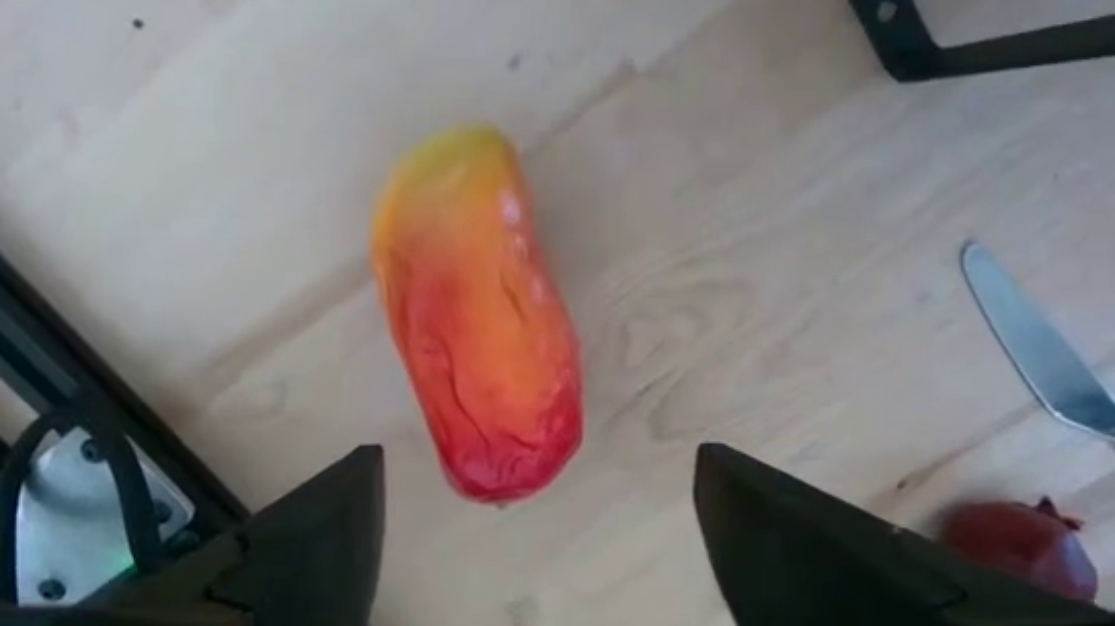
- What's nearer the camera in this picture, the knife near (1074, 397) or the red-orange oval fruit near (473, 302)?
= red-orange oval fruit
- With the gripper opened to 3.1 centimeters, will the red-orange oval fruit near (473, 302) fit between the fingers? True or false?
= false
